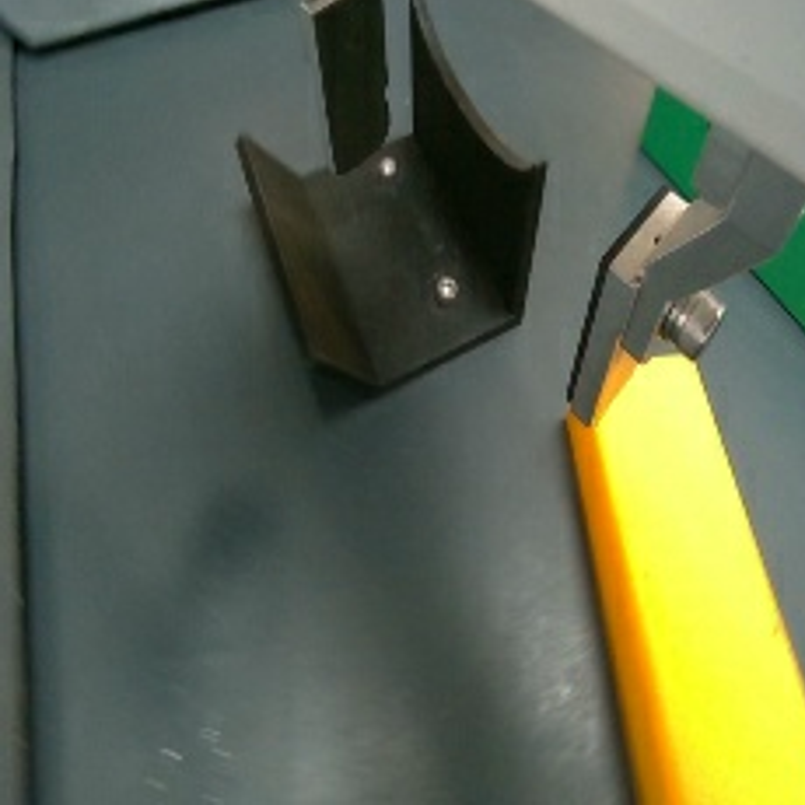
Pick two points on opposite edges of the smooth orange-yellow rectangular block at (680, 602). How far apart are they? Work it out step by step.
Actual size ~ 5.5 cm
Endpoints: (607, 628), (766, 573)
Size in pixels = sqrt((766 - 607)**2 + (628 - 573)**2) = 168 px
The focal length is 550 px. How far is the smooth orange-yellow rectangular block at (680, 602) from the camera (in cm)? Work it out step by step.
Distance = focal length * actual size / size in pixels = 550 * 5.5 / 168 = 18.0 cm
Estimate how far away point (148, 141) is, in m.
0.332
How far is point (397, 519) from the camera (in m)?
0.225
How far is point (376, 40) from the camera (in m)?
0.166
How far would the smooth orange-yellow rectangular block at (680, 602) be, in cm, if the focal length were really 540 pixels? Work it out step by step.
Distance = focal length * actual size / size in pixels = 540 * 5.5 / 168 = 17.7 cm
